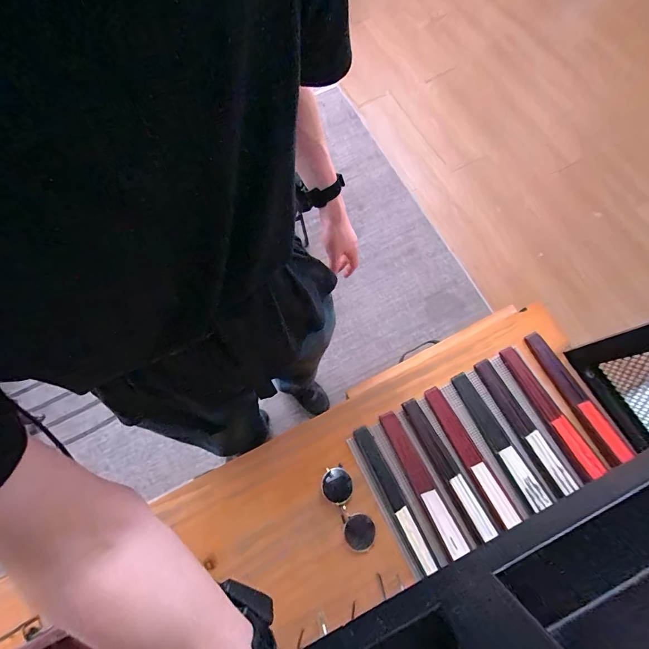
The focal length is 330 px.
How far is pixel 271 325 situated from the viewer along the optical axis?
45.2 centimetres

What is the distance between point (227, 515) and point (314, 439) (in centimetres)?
18.5

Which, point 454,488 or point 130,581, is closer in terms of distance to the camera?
point 130,581

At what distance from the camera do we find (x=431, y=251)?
1.599m

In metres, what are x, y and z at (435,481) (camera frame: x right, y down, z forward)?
(0.176, 0.248, 0.526)

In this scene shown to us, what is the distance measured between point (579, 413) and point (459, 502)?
245 mm

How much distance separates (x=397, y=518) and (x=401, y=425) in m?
0.138

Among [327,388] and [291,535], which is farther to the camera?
[327,388]

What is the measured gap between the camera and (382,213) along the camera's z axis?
1655 millimetres

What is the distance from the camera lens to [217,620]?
29.8cm

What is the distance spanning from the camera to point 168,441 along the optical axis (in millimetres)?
1361

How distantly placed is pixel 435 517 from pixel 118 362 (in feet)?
1.604

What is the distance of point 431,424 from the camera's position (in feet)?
1.807

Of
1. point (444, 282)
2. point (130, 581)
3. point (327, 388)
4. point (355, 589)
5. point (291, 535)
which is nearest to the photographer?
point (130, 581)

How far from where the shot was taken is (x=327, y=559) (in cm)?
51.0

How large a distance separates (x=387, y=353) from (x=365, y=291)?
0.314 m

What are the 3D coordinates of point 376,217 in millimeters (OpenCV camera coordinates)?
(258, -536, 1661)

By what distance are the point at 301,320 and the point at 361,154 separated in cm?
166.7

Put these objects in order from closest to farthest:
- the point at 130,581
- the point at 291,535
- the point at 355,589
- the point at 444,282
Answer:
the point at 130,581 → the point at 355,589 → the point at 291,535 → the point at 444,282

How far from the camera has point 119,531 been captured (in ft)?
0.872

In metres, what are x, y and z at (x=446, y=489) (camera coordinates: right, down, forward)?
(0.191, 0.259, 0.520)

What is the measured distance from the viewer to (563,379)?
55.7cm

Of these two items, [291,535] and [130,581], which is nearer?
[130,581]
